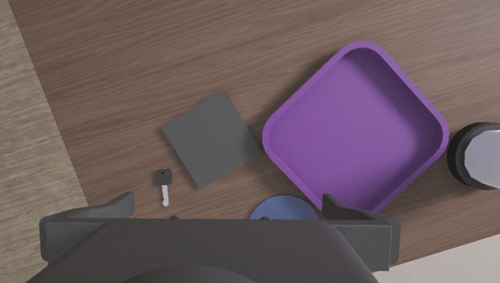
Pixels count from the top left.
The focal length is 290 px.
> What distance along the pointing axis separates the jaws from the tile in centimeters? Return JSON.
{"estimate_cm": 22.8}
> Gripper pointing at the key with under 5 cm of offset from its axis? Return JSON.
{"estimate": false}
> does the gripper need to shift left to line up with the tray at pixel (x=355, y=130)
Return JSON.
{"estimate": false}
> What forward distance along the gripper's pointing direction separates the fingertips from the key in centimeters? Return JSON.
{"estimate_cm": 23.1}
> To reach the spot at pixel (x=414, y=119), how far do I go left or right, up or down, forward or back in centimeters? Return JSON. Positive means right and down and forward.
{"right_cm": 23.3, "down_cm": -4.2, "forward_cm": 23.1}
> Left or right of the gripper: the tile? Return JSON.
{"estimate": "left"}
> How far does the spot at pixel (x=321, y=132) sit from the gripper fingertips in centimeters? Return JSON.
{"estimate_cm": 25.6}
> Gripper-to-spot at pixel (x=96, y=109) alignment offset, please. (Unit: centimeters) Return JSON. Count right and down as positive.
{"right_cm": -18.9, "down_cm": -5.5}
